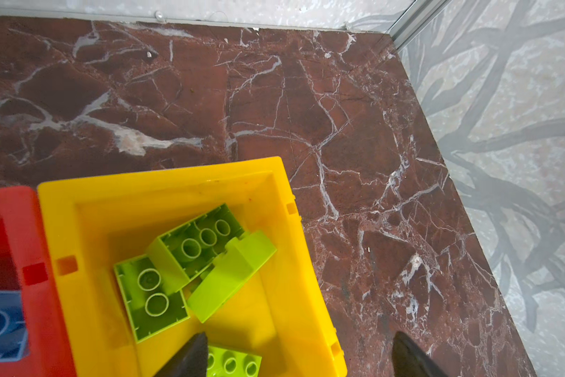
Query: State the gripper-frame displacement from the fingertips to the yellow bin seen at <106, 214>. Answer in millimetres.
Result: left by 102 mm, up by 29 mm and forward by 53 mm
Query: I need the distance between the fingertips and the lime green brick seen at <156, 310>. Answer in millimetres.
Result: 110 mm
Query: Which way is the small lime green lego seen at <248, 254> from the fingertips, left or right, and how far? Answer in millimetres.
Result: left by 30 mm
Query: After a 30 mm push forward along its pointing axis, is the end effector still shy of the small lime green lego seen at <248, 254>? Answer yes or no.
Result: yes
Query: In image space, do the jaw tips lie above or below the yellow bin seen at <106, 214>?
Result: below
